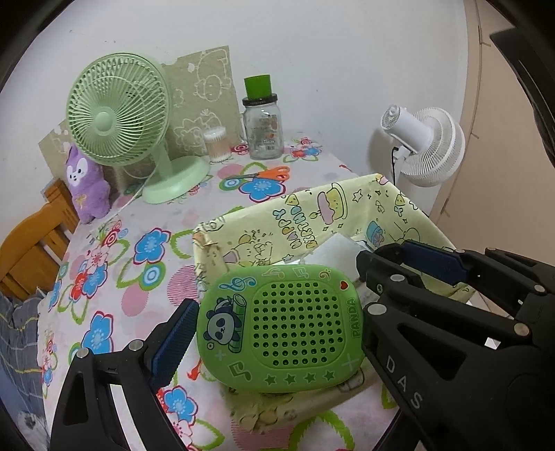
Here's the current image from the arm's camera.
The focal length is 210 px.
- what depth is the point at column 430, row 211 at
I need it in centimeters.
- That's 108.9 cm.
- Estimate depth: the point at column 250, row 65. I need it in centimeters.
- 38.5 cm.
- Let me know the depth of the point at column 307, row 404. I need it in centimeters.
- Depth: 8.1 cm.
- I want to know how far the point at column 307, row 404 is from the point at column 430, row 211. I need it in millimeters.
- ~1404 mm
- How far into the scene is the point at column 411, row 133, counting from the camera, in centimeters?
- About 46.9 cm.
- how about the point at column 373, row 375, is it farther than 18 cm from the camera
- no
